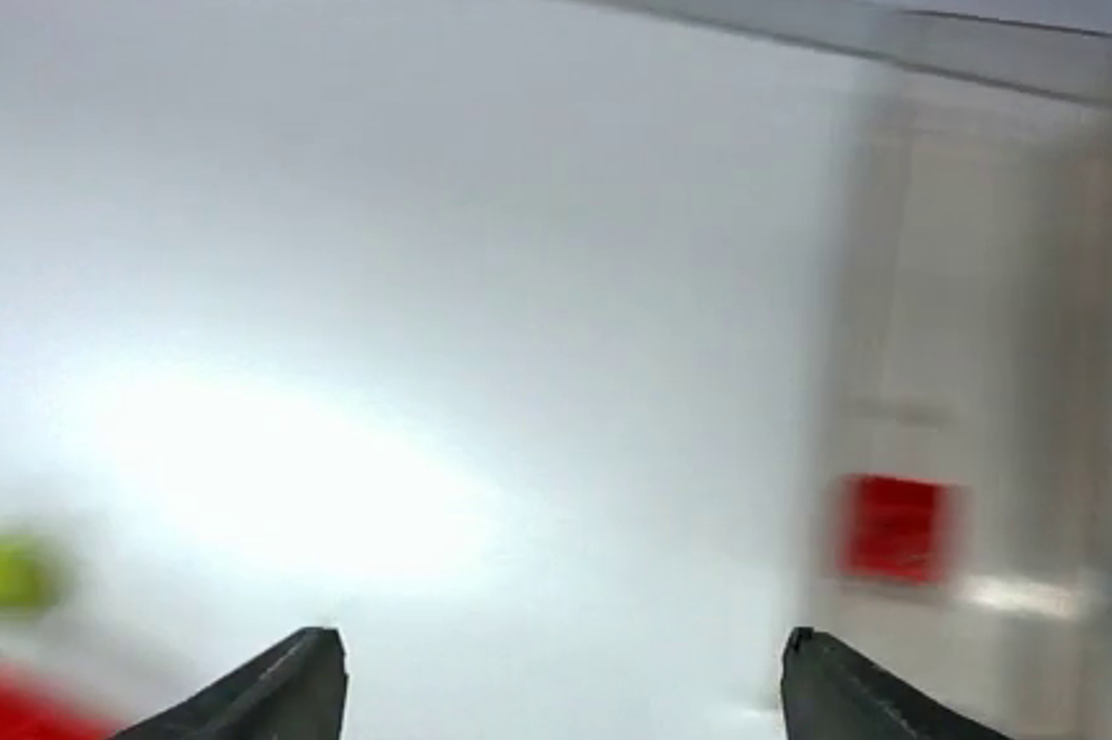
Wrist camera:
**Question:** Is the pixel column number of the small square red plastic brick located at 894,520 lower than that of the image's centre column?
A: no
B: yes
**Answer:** A: no

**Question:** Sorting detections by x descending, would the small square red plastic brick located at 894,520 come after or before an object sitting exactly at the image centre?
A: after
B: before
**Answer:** B: before

